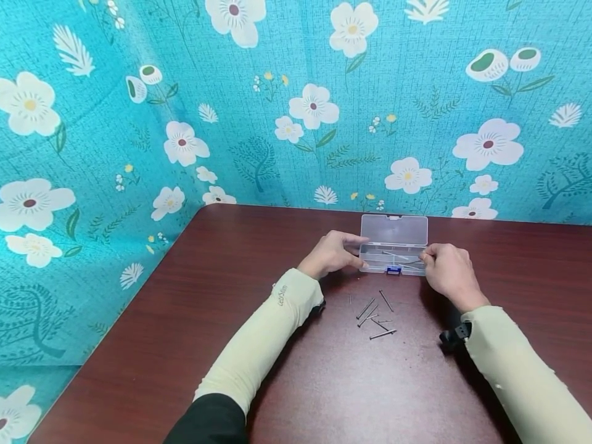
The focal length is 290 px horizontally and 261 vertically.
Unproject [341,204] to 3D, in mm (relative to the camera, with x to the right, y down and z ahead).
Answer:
(111, -48, 702)

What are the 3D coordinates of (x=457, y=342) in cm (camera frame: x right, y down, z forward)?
(23.4, 19.3, 40.0)

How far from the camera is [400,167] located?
1.893 ft

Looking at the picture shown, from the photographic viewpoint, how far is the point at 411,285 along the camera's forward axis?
53.8 centimetres

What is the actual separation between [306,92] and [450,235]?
44.8 centimetres

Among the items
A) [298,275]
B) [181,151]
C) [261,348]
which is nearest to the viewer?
[261,348]

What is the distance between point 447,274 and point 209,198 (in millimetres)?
622

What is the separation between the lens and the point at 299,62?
0.477 metres

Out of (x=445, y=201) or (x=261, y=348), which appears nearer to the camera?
(x=261, y=348)

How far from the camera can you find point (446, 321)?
474mm

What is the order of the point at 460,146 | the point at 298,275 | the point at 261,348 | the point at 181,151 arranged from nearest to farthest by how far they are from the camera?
the point at 261,348 → the point at 298,275 → the point at 460,146 → the point at 181,151

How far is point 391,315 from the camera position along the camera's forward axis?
49.9 centimetres

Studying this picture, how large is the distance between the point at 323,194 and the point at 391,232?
0.630 ft

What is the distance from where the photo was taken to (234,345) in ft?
1.305

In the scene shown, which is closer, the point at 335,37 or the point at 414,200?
the point at 335,37

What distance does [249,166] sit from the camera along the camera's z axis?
683 millimetres

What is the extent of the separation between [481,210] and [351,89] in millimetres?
410

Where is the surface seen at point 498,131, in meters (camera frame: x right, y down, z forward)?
(0.358, -0.177, 0.482)

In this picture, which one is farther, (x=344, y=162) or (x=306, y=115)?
(x=344, y=162)

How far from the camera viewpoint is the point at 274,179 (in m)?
0.692

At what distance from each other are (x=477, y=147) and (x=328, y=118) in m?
0.285

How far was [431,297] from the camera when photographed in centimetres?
50.6

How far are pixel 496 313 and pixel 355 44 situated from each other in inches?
18.39
